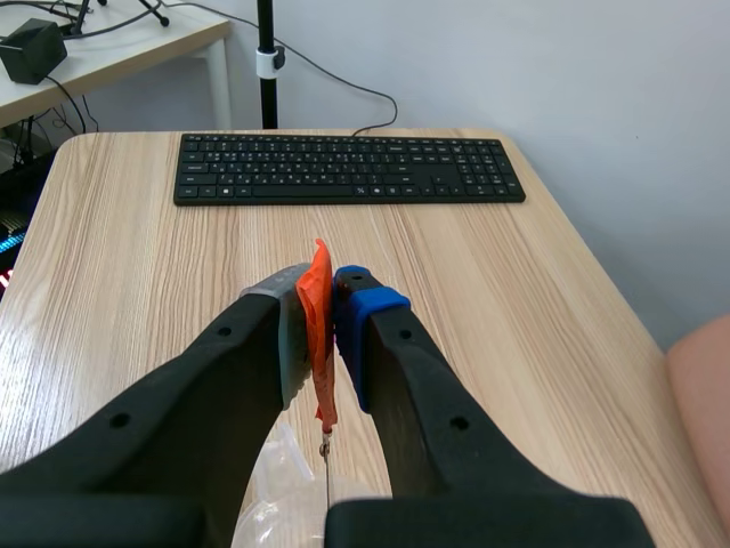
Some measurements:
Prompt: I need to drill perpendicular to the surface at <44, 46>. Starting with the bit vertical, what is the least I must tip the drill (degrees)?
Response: 87

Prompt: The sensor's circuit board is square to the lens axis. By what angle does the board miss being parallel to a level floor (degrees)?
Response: 40

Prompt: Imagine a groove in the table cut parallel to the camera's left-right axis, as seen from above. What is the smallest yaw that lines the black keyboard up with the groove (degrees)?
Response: 8

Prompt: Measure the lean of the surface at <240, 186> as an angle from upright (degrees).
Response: 86

